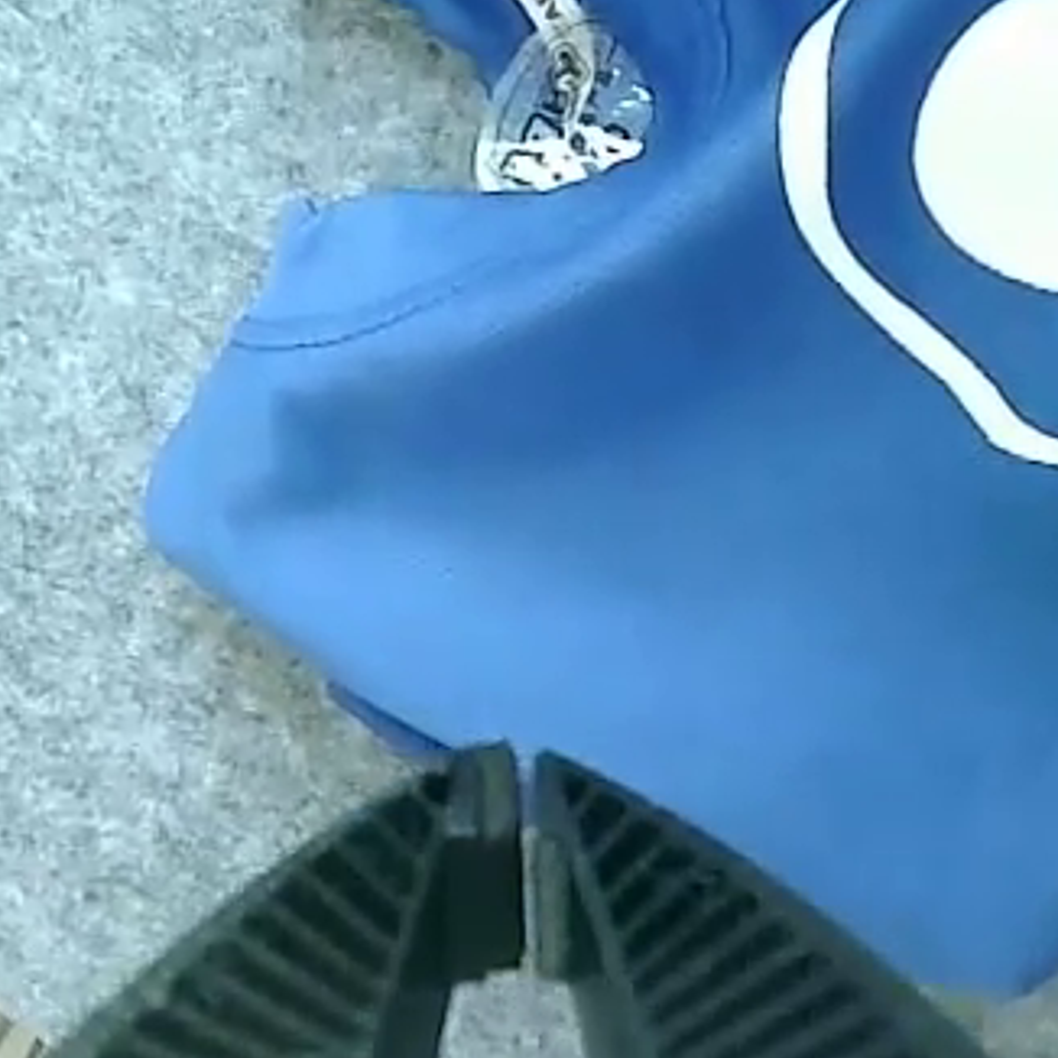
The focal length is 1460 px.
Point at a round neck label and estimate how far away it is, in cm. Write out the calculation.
Location: (566, 118)
Endpoints: (482, 128), (645, 82)
Size in pixels = sqrt((645 - 482)**2 + (128 - 82)**2) = 169 px
Real size ~ 2.5 cm
Depth = focal length * real size / size in pixels = 1460 * 2.5 / 169 = 21.6 cm
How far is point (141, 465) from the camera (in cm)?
25.5
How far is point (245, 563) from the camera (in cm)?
21.8
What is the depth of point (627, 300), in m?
0.182
